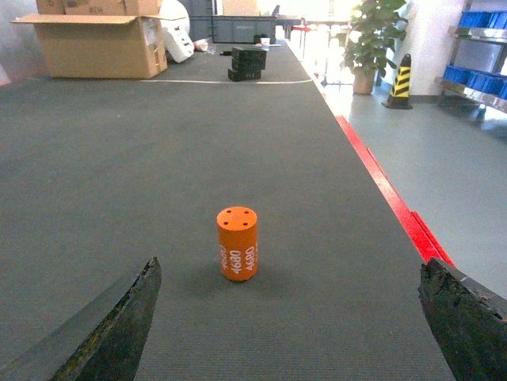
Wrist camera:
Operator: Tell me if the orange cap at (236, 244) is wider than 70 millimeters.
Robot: no
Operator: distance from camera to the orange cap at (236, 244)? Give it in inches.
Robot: 13.4
